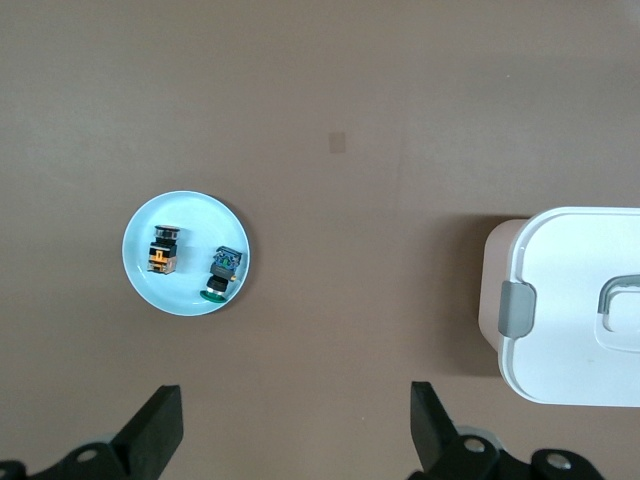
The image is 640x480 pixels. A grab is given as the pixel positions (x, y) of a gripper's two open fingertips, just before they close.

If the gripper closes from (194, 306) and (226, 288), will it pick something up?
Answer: No

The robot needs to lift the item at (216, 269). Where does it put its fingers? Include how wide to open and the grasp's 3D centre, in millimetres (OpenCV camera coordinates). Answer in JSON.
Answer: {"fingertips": [[202, 281], [218, 314]], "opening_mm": 56, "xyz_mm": [-169, 80, 580]}

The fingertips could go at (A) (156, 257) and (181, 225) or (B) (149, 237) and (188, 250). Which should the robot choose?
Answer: B

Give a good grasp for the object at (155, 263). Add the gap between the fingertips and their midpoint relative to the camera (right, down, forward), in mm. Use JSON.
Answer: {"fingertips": [[139, 254], [194, 248]], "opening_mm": 82, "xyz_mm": [-229, 10, 568]}

